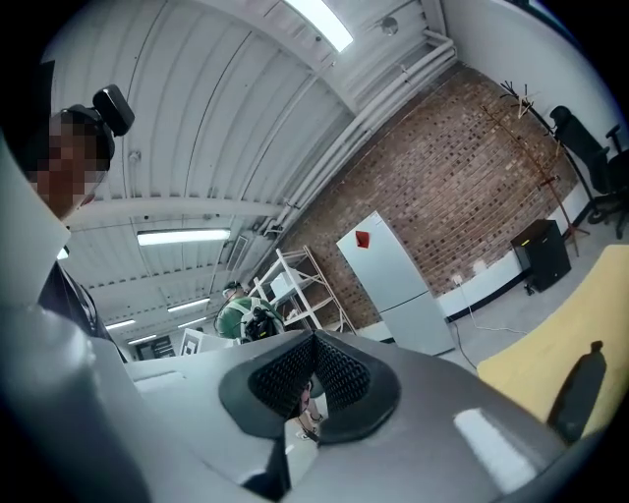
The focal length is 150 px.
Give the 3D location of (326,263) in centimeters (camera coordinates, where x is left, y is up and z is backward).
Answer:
(-17.1, -18.0, -236.4)

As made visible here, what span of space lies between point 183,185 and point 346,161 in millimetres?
2114

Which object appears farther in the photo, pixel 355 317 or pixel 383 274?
pixel 355 317

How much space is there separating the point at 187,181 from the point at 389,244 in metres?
2.215

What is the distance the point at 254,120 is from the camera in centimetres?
116.5

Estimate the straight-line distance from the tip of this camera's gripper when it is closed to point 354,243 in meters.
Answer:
1.355

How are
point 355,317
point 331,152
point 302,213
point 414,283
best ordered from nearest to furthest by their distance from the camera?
point 414,283, point 331,152, point 355,317, point 302,213

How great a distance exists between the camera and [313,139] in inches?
67.75

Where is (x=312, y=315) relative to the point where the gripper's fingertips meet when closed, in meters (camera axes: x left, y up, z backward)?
(0.044, -0.758, -1.720)

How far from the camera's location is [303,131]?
5.095ft

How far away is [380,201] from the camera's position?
5.708ft

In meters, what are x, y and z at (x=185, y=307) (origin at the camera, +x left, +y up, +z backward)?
(3.534, -1.476, -3.146)

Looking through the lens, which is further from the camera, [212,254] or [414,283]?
[212,254]

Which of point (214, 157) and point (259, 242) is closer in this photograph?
point (214, 157)

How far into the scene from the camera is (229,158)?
1391 millimetres

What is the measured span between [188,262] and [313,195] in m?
2.651

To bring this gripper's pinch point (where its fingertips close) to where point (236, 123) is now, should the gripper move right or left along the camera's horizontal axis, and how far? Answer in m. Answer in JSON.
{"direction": "left", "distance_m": 0.782}

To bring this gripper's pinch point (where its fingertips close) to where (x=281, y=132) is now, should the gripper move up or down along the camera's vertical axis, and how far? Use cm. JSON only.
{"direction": "up", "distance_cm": 145.2}

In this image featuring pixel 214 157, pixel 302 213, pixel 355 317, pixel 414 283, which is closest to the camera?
pixel 414 283

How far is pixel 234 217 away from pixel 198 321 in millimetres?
4020

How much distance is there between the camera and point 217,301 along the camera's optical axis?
3976mm

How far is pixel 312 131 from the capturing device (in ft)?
5.261

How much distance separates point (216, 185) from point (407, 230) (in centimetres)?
238.1

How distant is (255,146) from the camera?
1.439 m

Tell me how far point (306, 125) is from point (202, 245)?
2.467m

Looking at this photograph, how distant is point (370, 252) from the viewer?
51.91 inches

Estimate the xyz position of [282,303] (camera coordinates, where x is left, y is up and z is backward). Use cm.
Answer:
(63.7, -96.5, -273.4)
